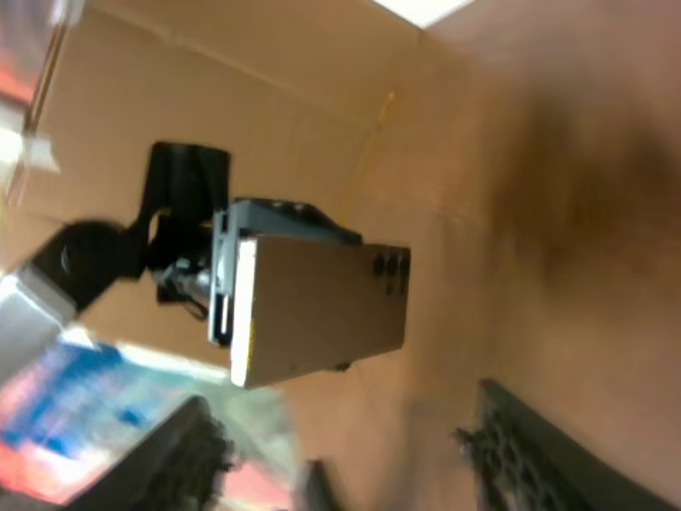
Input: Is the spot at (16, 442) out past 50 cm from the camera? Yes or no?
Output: yes
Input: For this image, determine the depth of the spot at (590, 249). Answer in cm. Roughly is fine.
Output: Around 35 cm.
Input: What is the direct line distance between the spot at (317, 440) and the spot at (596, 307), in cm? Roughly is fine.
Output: Estimated: 51 cm.
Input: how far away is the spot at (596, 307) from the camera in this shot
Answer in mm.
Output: The spot at (596, 307) sits about 329 mm away.
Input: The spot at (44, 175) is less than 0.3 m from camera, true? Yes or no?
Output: no
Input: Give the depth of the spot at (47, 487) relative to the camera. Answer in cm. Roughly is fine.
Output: About 100 cm from the camera.
